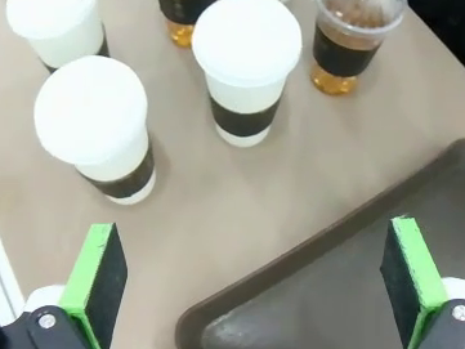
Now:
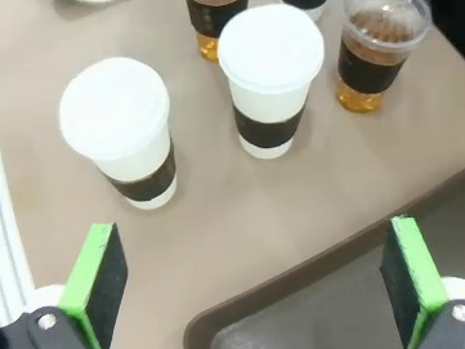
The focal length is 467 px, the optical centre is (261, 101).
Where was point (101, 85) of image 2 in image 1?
[75, 88]
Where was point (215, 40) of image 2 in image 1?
[187, 28]
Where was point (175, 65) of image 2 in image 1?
[146, 53]
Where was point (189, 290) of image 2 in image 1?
[176, 284]
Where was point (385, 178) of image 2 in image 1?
[364, 161]
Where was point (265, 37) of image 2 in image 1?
[242, 29]
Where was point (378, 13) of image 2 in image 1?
out of view
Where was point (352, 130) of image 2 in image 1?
[329, 113]
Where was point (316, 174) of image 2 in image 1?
[295, 160]
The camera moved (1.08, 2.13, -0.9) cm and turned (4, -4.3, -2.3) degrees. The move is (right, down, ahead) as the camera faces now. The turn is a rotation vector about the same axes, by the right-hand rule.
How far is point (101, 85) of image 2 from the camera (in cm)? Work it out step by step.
Same point in image 1: (75, 88)
Lens distortion: too large to triangulate
Estimated depth ≈ 35.9 cm
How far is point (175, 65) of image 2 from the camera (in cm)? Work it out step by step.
Same point in image 1: (146, 53)
Lens distortion: small
With the camera's turn undone = (146, 53) rotated by (-4, 4.3, 2.3) degrees = (184, 82)
Disparity in y = 82 - 65 = 17 px
Pixels from centre = 82 - 101 = -19 px
Depth = (focal length * move down - pixels from centre * move ahead) / disparity = (467 * 2.13 - (-19) * (-0.9)) / 17 = (994.71 - 17.1) / 17 = 977.61 / 17 = 57.5 cm
